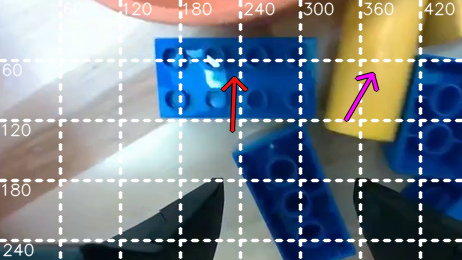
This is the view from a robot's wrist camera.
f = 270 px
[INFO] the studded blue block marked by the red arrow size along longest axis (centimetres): 6.1
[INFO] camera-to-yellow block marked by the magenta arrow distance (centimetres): 9.7
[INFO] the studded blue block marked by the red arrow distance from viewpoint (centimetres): 10.4
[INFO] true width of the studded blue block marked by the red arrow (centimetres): 3.0
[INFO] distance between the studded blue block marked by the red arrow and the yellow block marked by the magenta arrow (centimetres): 5.1
